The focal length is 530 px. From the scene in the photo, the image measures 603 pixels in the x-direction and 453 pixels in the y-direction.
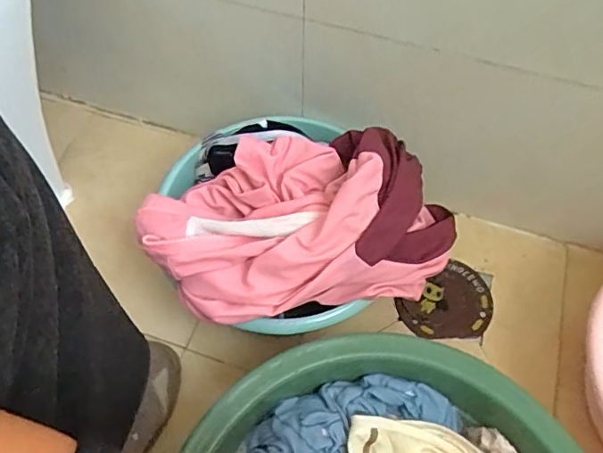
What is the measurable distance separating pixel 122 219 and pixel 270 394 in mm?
376

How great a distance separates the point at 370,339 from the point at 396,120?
28.0 cm

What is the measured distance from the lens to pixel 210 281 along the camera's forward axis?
1.663ft

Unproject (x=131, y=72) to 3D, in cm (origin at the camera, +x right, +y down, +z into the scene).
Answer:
(-25.7, -23.3, 80.3)

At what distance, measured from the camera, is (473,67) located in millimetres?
545

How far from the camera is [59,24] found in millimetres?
719

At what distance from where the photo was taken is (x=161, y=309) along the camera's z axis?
67.4 centimetres

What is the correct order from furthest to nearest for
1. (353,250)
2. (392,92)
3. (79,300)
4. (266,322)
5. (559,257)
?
1. (559,257)
2. (392,92)
3. (266,322)
4. (353,250)
5. (79,300)

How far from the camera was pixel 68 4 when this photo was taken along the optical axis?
67.7 centimetres

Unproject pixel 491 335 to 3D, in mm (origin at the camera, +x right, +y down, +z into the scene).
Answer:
(237, 136, 662)

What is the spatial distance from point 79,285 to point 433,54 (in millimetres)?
407

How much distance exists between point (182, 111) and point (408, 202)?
48.8 cm

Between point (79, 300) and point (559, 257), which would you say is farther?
point (559, 257)

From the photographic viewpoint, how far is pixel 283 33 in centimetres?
72.9

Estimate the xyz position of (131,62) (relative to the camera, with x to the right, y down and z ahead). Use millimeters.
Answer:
(-251, -242, 784)

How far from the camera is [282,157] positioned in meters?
0.55

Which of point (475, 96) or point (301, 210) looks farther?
point (475, 96)

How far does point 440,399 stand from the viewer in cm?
51.9

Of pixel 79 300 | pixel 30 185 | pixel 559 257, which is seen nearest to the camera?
pixel 30 185

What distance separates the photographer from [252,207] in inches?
20.82

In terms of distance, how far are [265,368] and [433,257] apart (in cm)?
19.7

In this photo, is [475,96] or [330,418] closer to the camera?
[330,418]

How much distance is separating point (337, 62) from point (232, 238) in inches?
9.68
